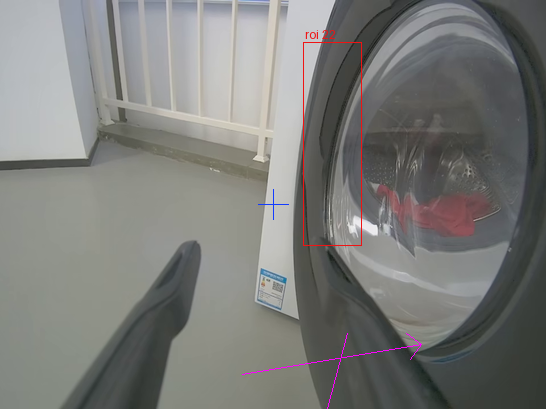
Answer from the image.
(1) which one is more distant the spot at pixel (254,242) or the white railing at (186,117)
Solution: the white railing at (186,117)
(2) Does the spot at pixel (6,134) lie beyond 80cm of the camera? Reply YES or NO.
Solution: YES
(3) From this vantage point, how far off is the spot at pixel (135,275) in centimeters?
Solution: around 71.4cm
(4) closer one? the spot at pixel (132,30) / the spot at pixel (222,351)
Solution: the spot at pixel (222,351)
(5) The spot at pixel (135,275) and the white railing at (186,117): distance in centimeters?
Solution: around 84.6cm
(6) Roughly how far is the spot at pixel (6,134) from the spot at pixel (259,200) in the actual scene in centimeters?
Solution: around 113.5cm
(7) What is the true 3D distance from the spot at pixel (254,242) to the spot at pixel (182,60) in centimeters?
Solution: around 88.7cm
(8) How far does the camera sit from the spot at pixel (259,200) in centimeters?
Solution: around 115.6cm
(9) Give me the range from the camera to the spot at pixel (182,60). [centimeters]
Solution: around 119.9cm
